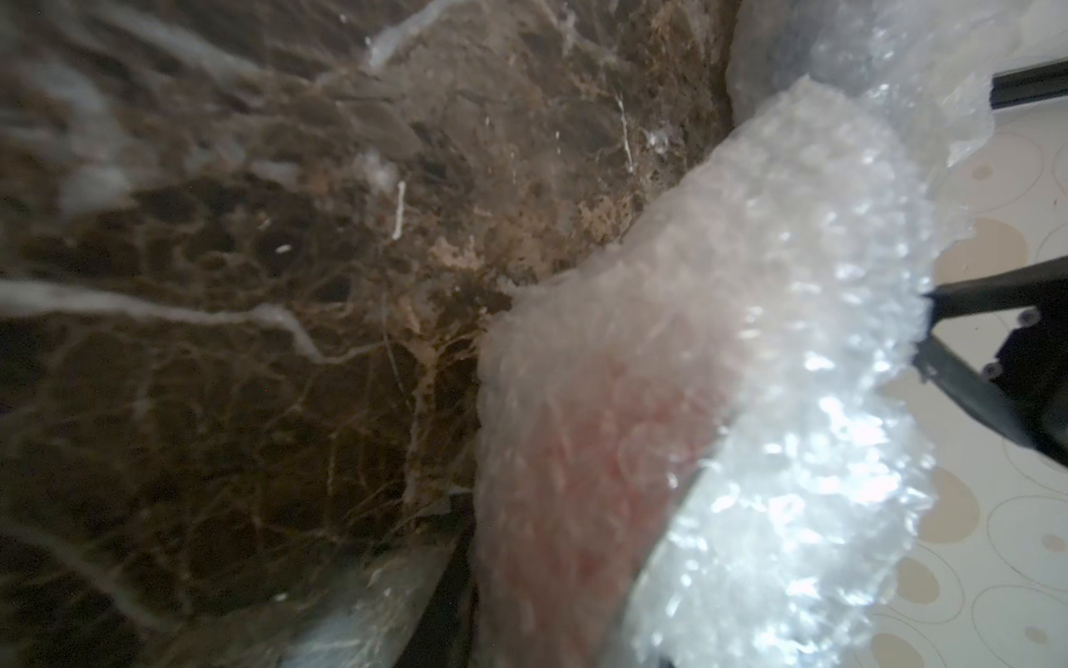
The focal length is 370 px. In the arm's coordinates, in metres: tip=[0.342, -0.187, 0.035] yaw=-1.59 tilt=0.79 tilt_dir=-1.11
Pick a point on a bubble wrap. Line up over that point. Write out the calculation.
Bubble wrap: at (910, 57)
Spot straight below the gripper: (477, 505)
Error right in the image ≈ 0.128 m
Error up in the image ≈ 0.131 m
Image right, in the arm's axes = (cos(yaw), sin(yaw)) = (cos(-1.59), sin(-1.59)) = (-0.019, -1.000)
Image up, in the arm's axes = (-sin(yaw), cos(yaw)) = (1.000, -0.019)
Move = error right × image right + error up × image up = 0.128 × (-0.019, -1.000) + 0.131 × (1.000, -0.019) = (0.129, -0.130) m
Target = tip + move = (0.342, -0.187) + (0.129, -0.130) = (0.471, -0.317) m
Length of the move = √(0.129² + (-0.130)²) = 0.183 m
Lined up before the move (within 0.02 m)? 0.183 ≥ 0.02, so no
